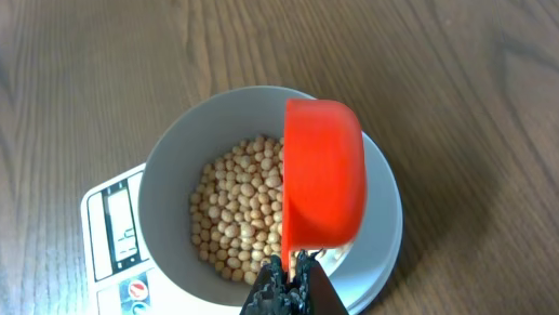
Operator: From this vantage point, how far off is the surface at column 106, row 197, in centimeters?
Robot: 26.5
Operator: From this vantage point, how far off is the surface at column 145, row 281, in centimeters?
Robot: 23.1
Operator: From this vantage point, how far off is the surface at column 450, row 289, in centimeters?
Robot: 21.7
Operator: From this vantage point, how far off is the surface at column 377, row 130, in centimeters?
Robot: 27.1
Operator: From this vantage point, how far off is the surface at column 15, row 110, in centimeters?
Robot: 34.5
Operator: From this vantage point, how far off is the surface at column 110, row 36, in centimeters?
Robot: 36.6
